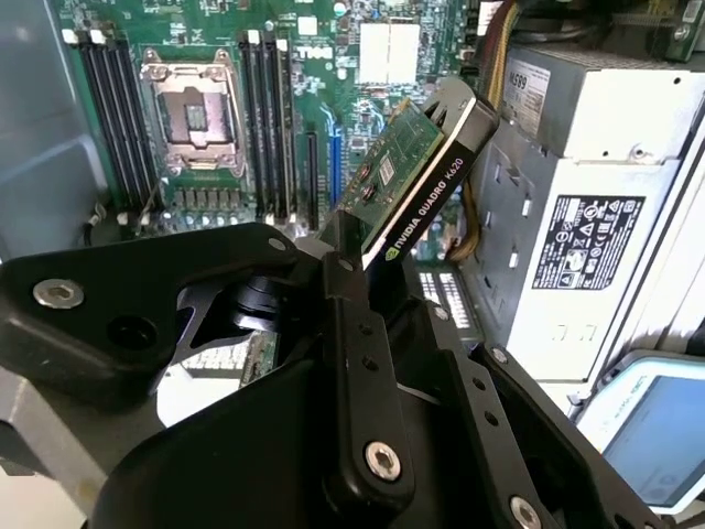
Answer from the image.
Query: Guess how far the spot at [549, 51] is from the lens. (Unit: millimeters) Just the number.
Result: 272
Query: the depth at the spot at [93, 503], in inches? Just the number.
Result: 2.2
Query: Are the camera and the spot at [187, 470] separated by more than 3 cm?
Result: yes
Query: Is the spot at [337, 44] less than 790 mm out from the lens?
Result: yes
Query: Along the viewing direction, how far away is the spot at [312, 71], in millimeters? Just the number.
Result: 343
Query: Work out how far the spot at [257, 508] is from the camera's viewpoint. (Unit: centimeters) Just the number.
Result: 5.6
